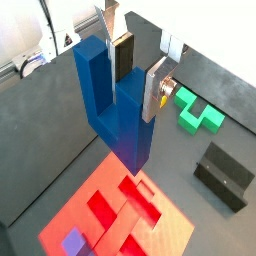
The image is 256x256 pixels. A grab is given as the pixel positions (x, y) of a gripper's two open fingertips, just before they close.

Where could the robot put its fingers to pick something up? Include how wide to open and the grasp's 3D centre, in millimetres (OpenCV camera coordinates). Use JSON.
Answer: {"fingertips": [[170, 99], [193, 113]], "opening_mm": 89, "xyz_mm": [201, -61, 555]}

